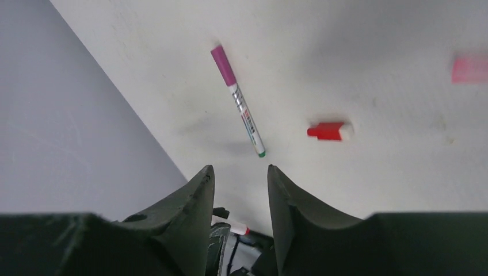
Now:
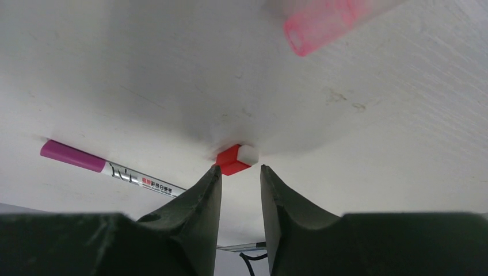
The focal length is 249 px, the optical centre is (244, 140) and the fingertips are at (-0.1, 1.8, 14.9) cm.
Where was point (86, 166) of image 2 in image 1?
[225, 76]
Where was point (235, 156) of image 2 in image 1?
[336, 128]
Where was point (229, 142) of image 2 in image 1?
[341, 117]
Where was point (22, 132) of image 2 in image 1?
[210, 31]
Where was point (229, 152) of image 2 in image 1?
[331, 125]
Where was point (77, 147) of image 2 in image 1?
[229, 60]
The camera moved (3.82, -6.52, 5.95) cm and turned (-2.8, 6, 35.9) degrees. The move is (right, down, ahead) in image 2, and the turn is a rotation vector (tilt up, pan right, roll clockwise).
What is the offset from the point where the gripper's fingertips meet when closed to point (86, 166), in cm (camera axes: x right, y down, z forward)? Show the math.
In image 1: (225, 76)
Lens distortion: small
Without the rotation = (225, 76) rotated by (2.8, -6, -35.9) degrees = (161, 94)
Parallax in x = 161 - 86 = 75 px
Pixels from centre = 161 - 244 = -83 px
Depth = (focal length * move right - pixels from centre * move ahead) / parallax = (249 * 3.82 - (-83) * 5.95) / 75 = (951.18 - (-493.85)) / 75 = 1445.03 / 75 = 19.3 cm
Right of the camera = (x - centre x) * depth / focal length = (86 - 244) * 19.3 / 249 = -12.2 cm
Down from the camera = (y - centre y) * depth / focal length = (166 - 140) * 19.3 / 249 = 2.0 cm
Offset = (right, down, depth) - fingertips = (-12.2, 2.0, 19.3) - (-0.1, 1.8, 14.9) = (-12.1, 0.2, 4.4) cm
Is that point where the fingertips would close? no
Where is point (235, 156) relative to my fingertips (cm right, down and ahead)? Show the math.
In image 1: (336, 128)
Lens distortion: small
Without the rotation = (336, 128) rotated by (2.8, -6, -35.9) degrees = (282, 74)
Parallax in y = 74 - 156 = -82 px
Pixels from centre = 74 - 140 = -66 px
Depth = (focal length * move down - pixels from centre * move ahead) / parallax = (249 * (-6.52) - (-66) * 5.95) / (-82) = (-1623.48 - (-392.7)) / (-82) = -1230.78 / (-82) = 15.0 cm
Right of the camera = (x - centre x) * depth / focal length = (235 - 244) * 15.0 / 249 = -0.5 cm
Down from the camera = (y - centre y) * depth / focal length = (156 - 140) * 15.0 / 249 = 1.0 cm
Offset = (right, down, depth) - fingertips = (-0.5, 1.0, 15.0) - (-0.1, 1.8, 14.9) = (-0.4, -0.8, 0.1) cm
Is that point where the fingertips would close? maybe
